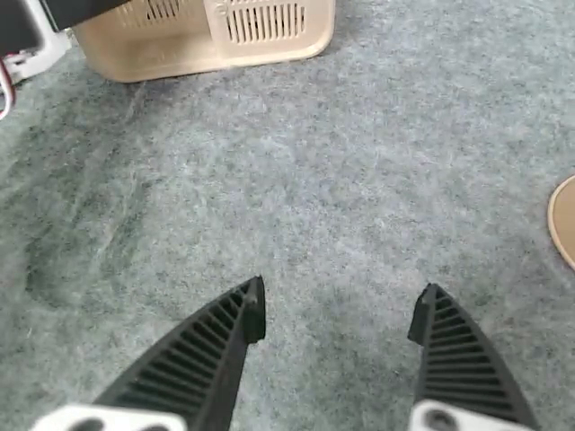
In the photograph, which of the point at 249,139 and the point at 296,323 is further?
the point at 249,139

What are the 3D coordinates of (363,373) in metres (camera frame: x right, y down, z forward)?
(0.033, 0.068, 0.172)

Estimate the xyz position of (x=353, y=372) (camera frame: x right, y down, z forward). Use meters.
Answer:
(0.029, 0.068, 0.173)

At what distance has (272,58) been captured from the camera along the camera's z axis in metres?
0.28

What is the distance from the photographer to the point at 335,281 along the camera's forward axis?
0.19m

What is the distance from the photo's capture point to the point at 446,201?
0.682 feet

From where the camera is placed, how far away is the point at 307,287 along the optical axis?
0.19 meters

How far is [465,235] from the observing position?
197 mm

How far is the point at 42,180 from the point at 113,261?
0.08 meters

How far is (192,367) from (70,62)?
289 mm

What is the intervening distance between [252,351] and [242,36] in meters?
0.20

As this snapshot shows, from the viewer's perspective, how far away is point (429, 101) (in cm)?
24.7

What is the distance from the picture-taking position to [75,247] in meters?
0.22

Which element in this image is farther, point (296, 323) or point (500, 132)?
point (500, 132)

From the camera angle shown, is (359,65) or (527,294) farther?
(359,65)

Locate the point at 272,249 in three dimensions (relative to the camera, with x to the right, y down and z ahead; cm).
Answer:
(-0.5, 1.9, 20.4)

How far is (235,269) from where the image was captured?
0.20m

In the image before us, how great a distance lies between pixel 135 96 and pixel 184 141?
5.9cm

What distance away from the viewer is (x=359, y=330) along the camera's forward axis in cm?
18.0

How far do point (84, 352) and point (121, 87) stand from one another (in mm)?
181

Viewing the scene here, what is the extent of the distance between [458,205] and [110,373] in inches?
7.16
